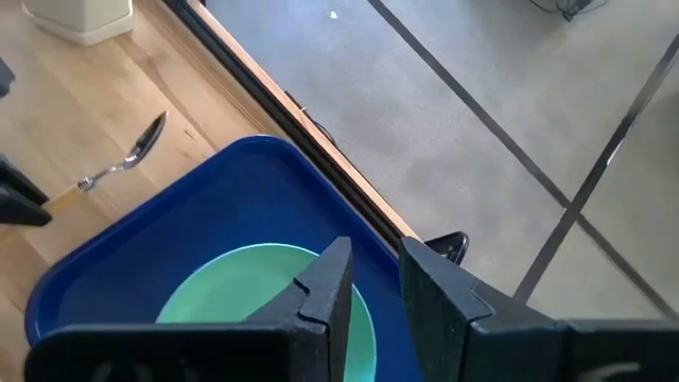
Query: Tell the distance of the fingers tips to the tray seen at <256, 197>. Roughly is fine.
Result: approx. 38 cm
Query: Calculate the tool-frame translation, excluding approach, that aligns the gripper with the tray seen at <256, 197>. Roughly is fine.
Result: left 13 cm and down 12 cm
